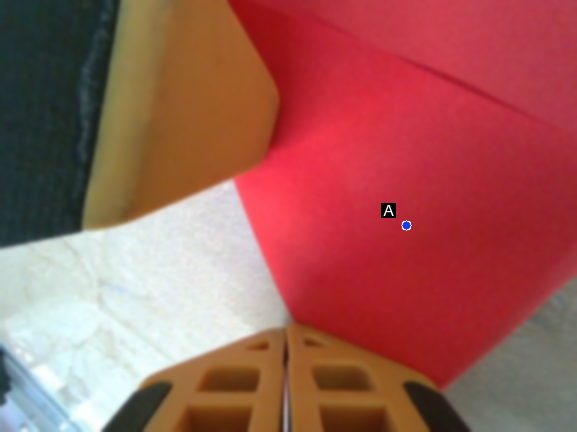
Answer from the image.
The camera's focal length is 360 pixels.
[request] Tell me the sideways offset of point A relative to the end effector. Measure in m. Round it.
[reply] 0.02 metres to the right, roughly.
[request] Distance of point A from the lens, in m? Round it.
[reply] About 0.07 metres from the camera.
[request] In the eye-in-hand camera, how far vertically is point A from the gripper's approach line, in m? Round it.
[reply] Approximately 0.04 metres up.
